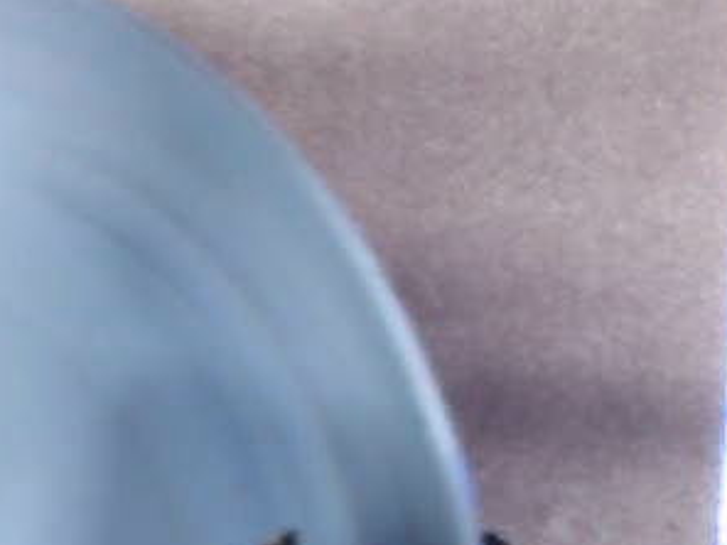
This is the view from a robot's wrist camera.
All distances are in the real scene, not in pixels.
Based on this photo, what's the distance between the spot at pixel (529,158) and the spot at pixel (539,244)? -> approximately 0.020m
Depth of the spot at pixel (723,65) from the viewer? -> approximately 0.245m
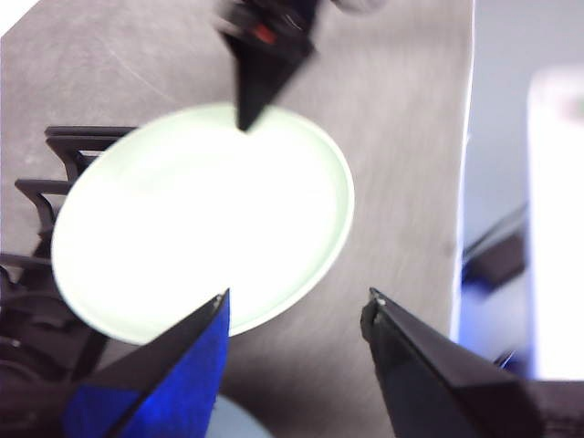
Based on this photo, what's the distance between the spot at pixel (257,35) and the spot at pixel (130,378)? -> approximately 0.256m
Depth of the spot at pixel (67,234) from the viewer? -> approximately 0.279m
